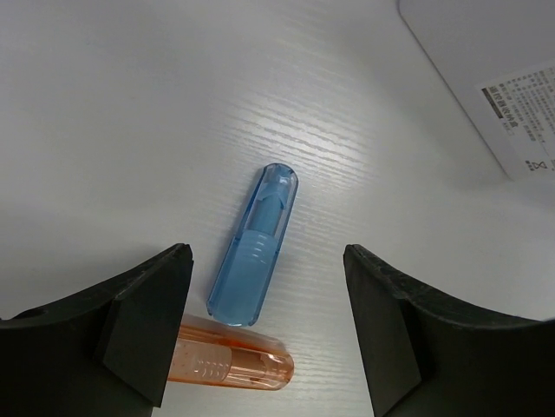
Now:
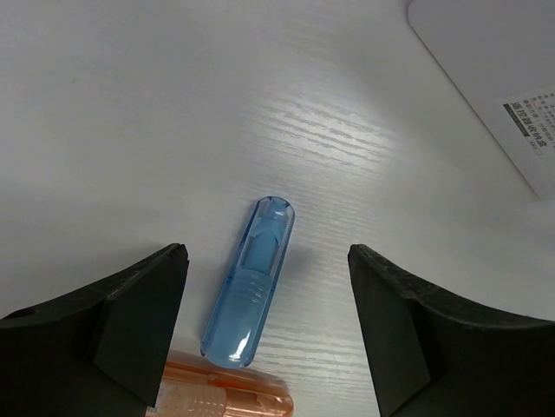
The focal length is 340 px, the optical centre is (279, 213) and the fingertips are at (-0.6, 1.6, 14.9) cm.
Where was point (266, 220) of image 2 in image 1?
[272, 185]
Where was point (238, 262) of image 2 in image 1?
[245, 224]
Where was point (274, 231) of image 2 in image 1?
[279, 195]
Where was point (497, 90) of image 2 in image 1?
[477, 75]
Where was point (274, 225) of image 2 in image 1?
[279, 189]
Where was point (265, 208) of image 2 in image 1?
[271, 174]
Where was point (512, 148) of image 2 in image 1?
[488, 132]
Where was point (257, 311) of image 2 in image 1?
[263, 272]
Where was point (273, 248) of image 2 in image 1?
[278, 211]
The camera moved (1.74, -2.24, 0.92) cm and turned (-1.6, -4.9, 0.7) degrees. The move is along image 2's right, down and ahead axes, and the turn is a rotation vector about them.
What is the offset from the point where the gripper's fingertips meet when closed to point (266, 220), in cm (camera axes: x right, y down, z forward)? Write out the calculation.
In image 1: (272, 185)
Lens distortion: small
Without the rotation = (272, 185) rotated by (1.6, 4.9, -0.7) degrees = (301, 175)
Disparity in y = 175 − 220 = -45 px
Pixels from centre = 175 − 213 = -38 px
Depth = (focal length × move down − pixels from centre × move ahead) ÷ disparity = (340 × (-2.24) − (-38) × 0.92) ÷ (-45) = (-761.6 − (-34.96)) ÷ (-45) = -726.64 ÷ (-45) = 16.1 cm
Right of the camera = (x − centre x) × depth ÷ focal length = (266 − 279) × 16.1 ÷ 340 = -0.6 cm
Down from the camera = (y − centre y) × depth ÷ focal length = (220 − 213) × 16.1 ÷ 340 = 0.3 cm
Offset = (right, down, depth) − fingertips = (-0.6, 0.3, 16.1) − (-0.6, 1.6, 14.9) = (0.0, -1.3, 1.2) cm
Between the fingers? no
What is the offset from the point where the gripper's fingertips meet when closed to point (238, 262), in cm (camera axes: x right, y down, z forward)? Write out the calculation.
In image 1: (245, 224)
Lens distortion: small
Without the rotation = (245, 224) rotated by (1.6, 4.9, -0.7) degrees = (274, 215)
Disparity in y = 215 − 262 = -47 px
Pixels from centre = 215 − 213 = 2 px
Depth = (focal length × move down − pixels from centre × move ahead) ÷ disparity = (340 × (-2.24) − 2 × 0.92) ÷ (-47) = (-761.6 − 1.84) ÷ (-47) = -763.44 ÷ (-47) = 16.2 cm
Right of the camera = (x − centre x) × depth ÷ focal length = (238 − 279) × 16.2 ÷ 340 = -2.0 cm
Down from the camera = (y − centre y) × depth ÷ focal length = (262 − 213) × 16.2 ÷ 340 = 2.3 cm
Offset = (right, down, depth) − fingertips = (-2.0, 2.3, 16.2) − (-0.6, 1.6, 14.9) = (-1.4, 0.7, 1.3) cm
Between the fingers? maybe
